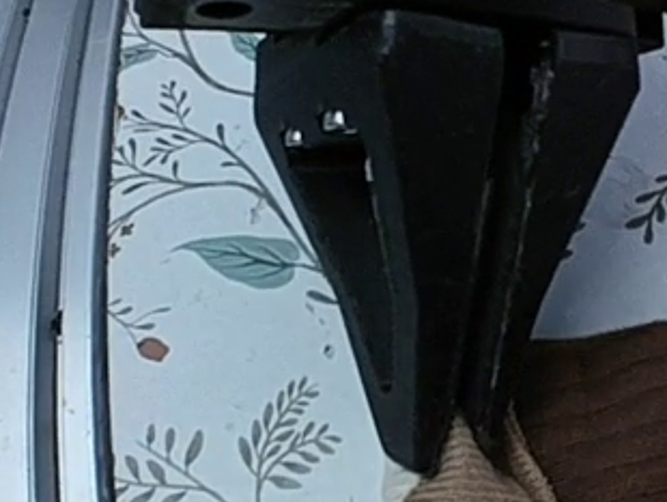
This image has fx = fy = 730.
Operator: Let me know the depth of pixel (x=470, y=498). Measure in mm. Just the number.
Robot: 119
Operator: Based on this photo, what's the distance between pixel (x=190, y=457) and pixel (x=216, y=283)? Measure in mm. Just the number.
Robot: 44
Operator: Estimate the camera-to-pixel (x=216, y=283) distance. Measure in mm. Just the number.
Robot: 181
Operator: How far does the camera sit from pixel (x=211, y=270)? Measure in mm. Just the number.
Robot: 184
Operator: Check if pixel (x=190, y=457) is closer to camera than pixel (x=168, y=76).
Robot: Yes
